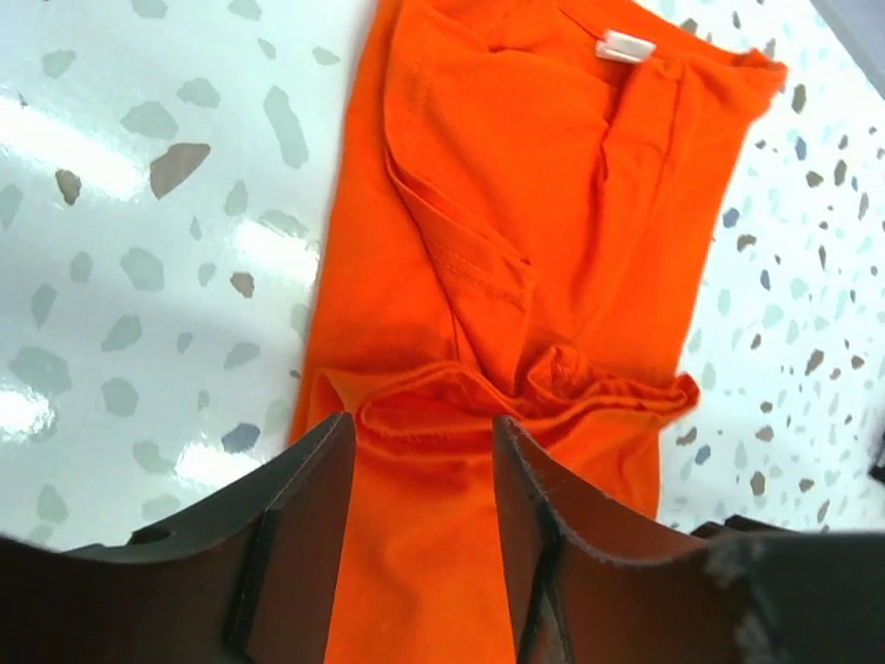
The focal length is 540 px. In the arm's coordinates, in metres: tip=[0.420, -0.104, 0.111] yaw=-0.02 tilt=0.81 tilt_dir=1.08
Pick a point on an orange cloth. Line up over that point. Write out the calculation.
Orange cloth: at (533, 183)
Going straight down, the gripper lands at: (350, 375)
Offset right in the picture ≈ 0.095 m
Offset up in the picture ≈ 0.082 m
Picture right, in the arm's axes = (cos(yaw), sin(yaw)) = (cos(-0.02), sin(-0.02)) = (1.000, -0.020)
Picture up, in the arm's axes = (-sin(yaw), cos(yaw)) = (0.020, 1.000)
Move = offset right × picture right + offset up × picture up = 0.095 × (1.000, -0.020) + 0.082 × (0.020, 1.000) = (0.097, 0.080) m
New position = tip + move = (0.420, -0.104) + (0.097, 0.080) = (0.517, -0.024) m
Distance to move = √(0.097² + 0.080²) = 0.126 m
Lined up before the move (within 0.02 m)? 0.126 ≥ 0.02, so no
